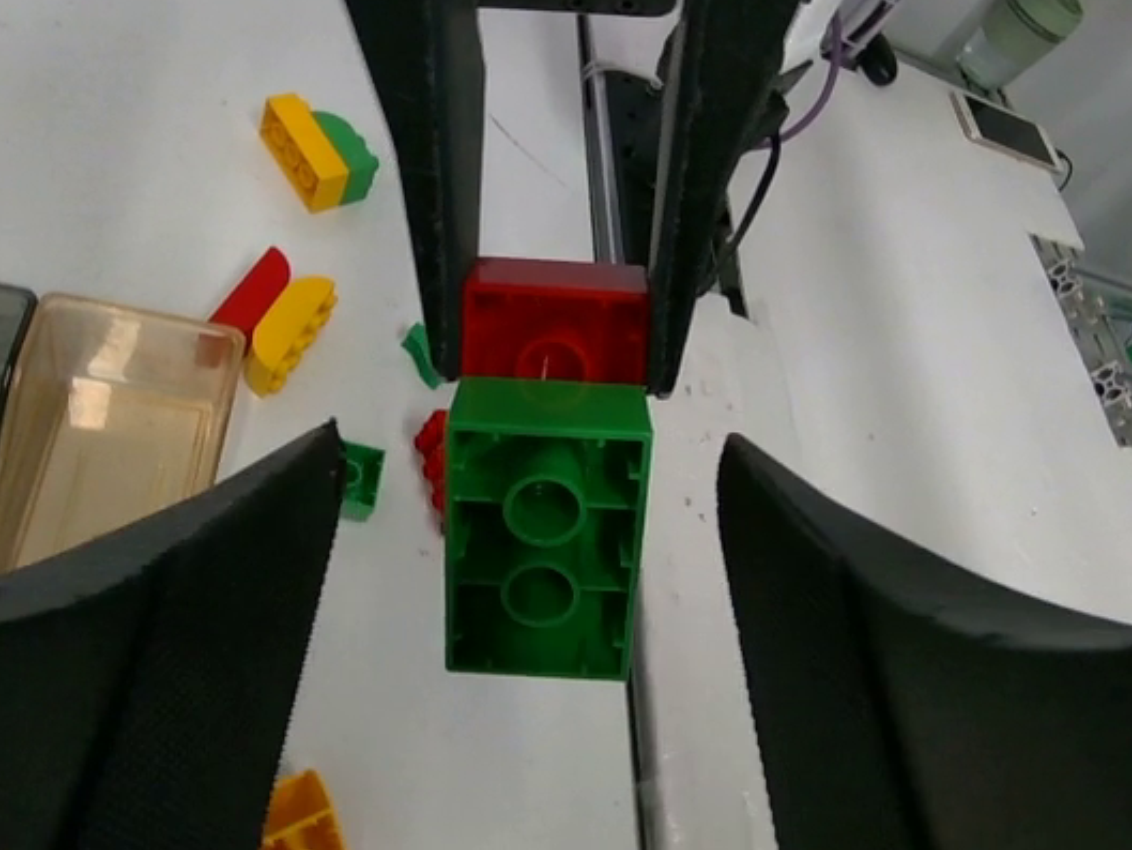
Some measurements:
Would you mind estimating how wide the green brick at pixel column 548, row 459 is, in m? Answer: Approximately 0.030m
closer one? the orange lego at pixel column 300, row 825 / the yellow curved brick at pixel column 300, row 309 Answer: The orange lego
The green brick at pixel column 548, row 459: how long, in m? Answer: Approximately 0.050m
How far is the green brick at pixel column 548, row 459 from where the picture was taken, in m? Answer: Approximately 0.127m
Judging from the image, how far is the orange lego at pixel column 300, row 825 from the green brick at pixel column 548, row 459, in m? Answer: Approximately 0.255m
